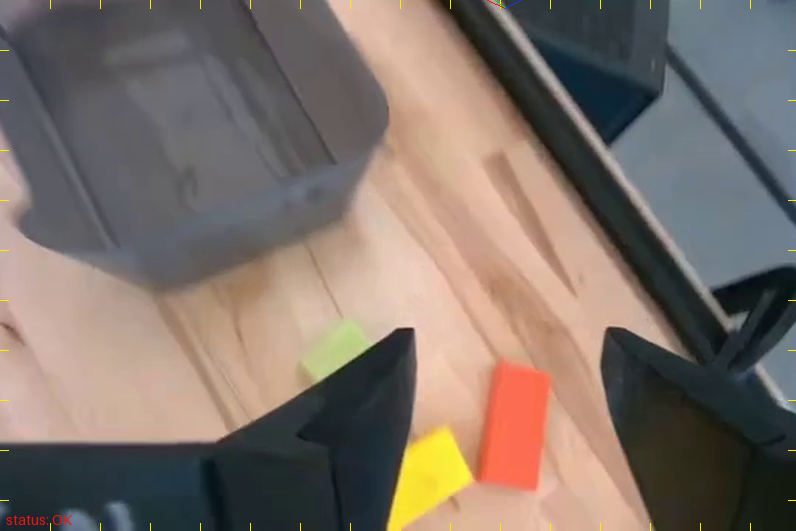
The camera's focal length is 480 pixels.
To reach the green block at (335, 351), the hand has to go left.
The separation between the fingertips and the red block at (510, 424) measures 15.1 cm.
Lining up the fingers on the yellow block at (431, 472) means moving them 2.8 cm to the left and 11.7 cm down.
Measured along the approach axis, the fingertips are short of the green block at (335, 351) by 11.3 cm.
